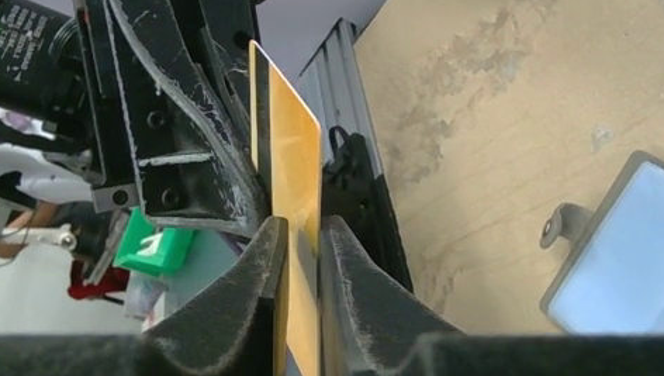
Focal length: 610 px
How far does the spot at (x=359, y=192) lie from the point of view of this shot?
About 548 mm.
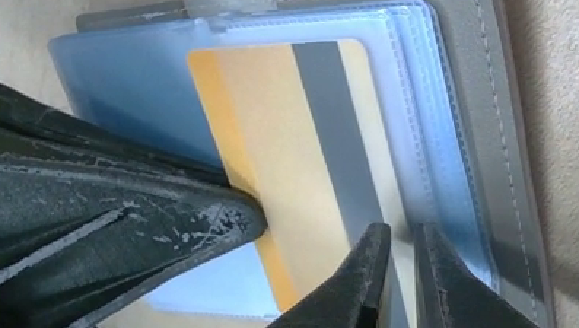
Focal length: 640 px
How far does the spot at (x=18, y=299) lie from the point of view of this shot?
About 180 mm.
